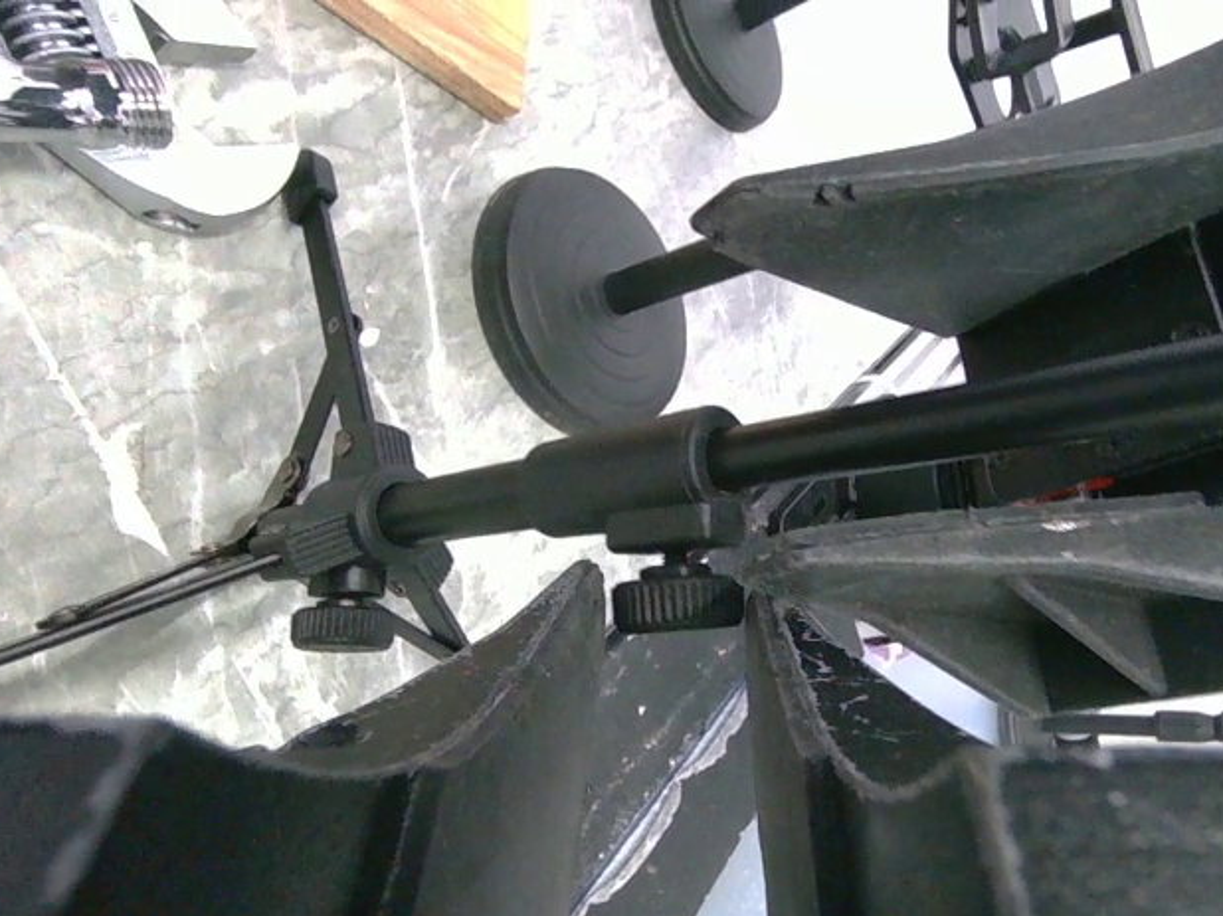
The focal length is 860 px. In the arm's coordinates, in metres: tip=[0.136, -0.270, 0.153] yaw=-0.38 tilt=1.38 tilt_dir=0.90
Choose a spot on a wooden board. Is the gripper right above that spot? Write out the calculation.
Wooden board: pixel (458, 38)
Going straight down, the gripper lands at: (675, 580)
Gap right in the image ≈ 0.021 m, after correcting for the viewing angle (in raw pixels, the point is left of the landing spot)
Gap up in the image ≈ 0.212 m
Image right, in the arm's axes = (cos(yaw), sin(yaw)) = (cos(-0.38), sin(-0.38)) = (0.929, -0.371)
Image up, in the arm's axes = (-sin(yaw), cos(yaw)) = (0.371, 0.929)
Move = gap right * image right + gap up * image up = 0.021 * (0.929, -0.371) + 0.212 * (0.371, 0.929) = (0.098, 0.189) m
New position = tip + move = (0.136, -0.270) + (0.098, 0.189) = (0.234, -0.081) m
Length of the move = sqrt(0.098^2 + 0.189^2) = 0.213 m
Lined up (within 0.02 m)? 0.213 >= 0.02, so no
